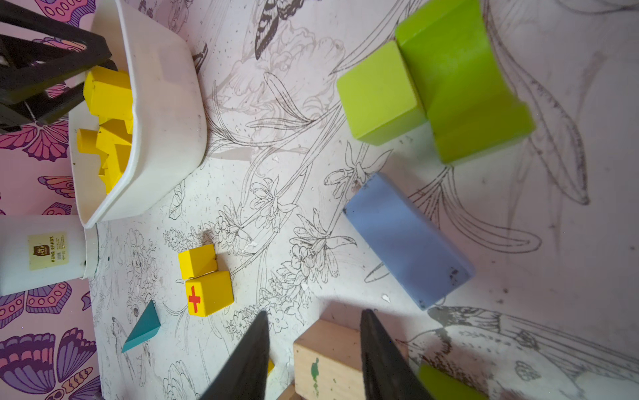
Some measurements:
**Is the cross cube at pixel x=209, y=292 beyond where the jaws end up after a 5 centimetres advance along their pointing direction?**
Yes

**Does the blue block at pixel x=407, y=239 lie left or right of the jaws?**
Right

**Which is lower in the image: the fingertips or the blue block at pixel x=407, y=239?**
The fingertips

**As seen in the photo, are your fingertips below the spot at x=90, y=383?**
No

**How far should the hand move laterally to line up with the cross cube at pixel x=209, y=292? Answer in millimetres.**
Left: 93 millimetres

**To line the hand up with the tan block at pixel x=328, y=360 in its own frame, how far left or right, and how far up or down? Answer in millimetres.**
Right: 7 millimetres, down: 40 millimetres

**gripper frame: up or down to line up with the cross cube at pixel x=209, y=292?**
Down

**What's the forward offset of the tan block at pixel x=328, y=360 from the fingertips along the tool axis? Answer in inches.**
0.4 inches

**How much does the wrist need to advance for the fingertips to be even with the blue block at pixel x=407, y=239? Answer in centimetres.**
2.6 centimetres

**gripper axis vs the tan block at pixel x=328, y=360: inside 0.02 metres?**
No

